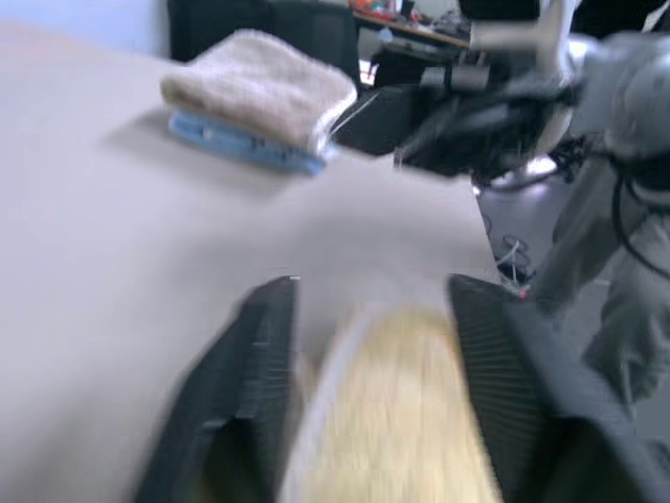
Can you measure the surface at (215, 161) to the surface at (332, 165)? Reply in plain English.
The distance separating the surface at (215, 161) and the surface at (332, 165) is roughly 127 millimetres.
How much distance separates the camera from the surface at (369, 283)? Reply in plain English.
From the look of it, the surface at (369, 283) is 301 millimetres from the camera.
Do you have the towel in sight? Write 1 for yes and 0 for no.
1
